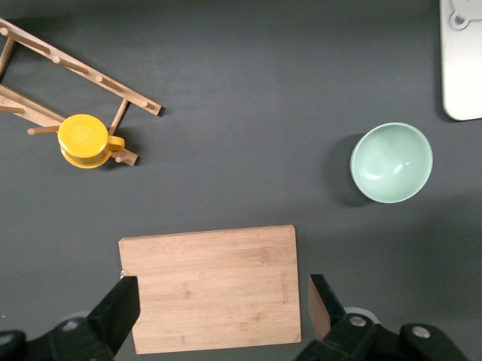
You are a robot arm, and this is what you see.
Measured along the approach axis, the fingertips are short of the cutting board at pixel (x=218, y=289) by 38.2 centimeters.
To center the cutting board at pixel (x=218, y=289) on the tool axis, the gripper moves 3.8 centimeters left and 17.5 centimeters down.
